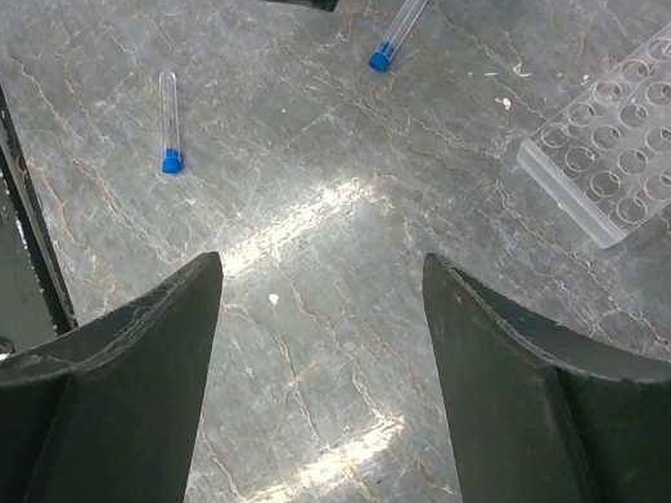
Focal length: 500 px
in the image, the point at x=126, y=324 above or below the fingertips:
Below.
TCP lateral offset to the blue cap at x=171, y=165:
Left by 4.5 in.
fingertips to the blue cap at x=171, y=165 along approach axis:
7.3 in.
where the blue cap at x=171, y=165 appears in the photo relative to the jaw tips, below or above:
Above.
